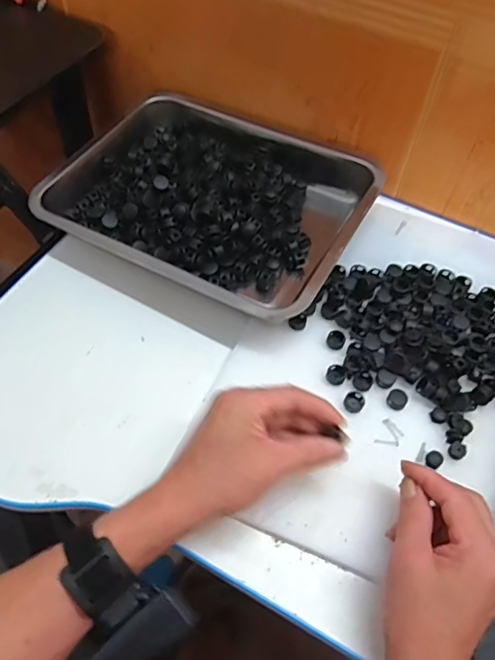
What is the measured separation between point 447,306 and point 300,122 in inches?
10.81

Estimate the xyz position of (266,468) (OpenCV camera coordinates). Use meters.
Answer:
(0.013, 0.095, 0.364)

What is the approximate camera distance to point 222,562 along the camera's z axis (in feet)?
1.297

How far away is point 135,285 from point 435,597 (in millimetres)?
368

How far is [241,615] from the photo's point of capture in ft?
2.908

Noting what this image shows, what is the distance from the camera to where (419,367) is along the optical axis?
470 millimetres

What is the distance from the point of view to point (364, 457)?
43.2 centimetres

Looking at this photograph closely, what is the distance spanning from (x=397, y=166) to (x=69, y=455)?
1.491 feet

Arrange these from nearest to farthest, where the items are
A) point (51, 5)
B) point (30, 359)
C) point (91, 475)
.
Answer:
point (91, 475), point (30, 359), point (51, 5)

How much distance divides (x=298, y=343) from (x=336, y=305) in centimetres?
5.3

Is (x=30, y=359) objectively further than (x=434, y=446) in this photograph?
Yes

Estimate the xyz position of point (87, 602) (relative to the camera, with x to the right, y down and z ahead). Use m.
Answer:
(-0.099, 0.169, 0.327)

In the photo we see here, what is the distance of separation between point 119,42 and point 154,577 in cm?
83.9

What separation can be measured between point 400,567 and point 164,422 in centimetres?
22.0

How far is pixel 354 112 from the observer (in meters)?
0.569

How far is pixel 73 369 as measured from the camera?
489 mm

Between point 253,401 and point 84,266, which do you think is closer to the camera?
point 253,401

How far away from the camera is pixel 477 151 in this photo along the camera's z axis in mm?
530

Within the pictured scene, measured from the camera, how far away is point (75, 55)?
0.594 m

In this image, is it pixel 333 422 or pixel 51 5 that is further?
pixel 51 5

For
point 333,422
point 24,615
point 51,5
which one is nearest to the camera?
point 24,615

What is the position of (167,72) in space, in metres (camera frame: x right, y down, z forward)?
(-0.099, -0.319, 0.657)

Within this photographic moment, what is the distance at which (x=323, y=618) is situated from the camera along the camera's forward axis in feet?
1.246
